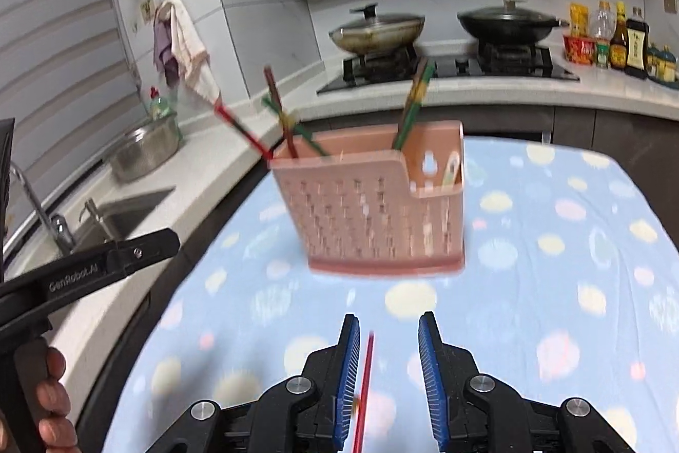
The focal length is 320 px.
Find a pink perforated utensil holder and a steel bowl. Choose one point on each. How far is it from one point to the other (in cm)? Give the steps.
Pink perforated utensil holder: at (370, 208), depth ≈ 29.5 cm
Steel bowl: at (153, 143), depth ≈ 65.5 cm
Gap in the image plane ≈ 66.2 cm
Depth gap = 65.5 - 29.5 = 36.0 cm
Straight-line distance = √(gap in the image plane² + depth gap²) = √(66.2² + 36.0²) = 75.4 cm
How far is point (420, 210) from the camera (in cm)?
29.2
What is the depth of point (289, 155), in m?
0.323
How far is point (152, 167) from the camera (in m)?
0.685
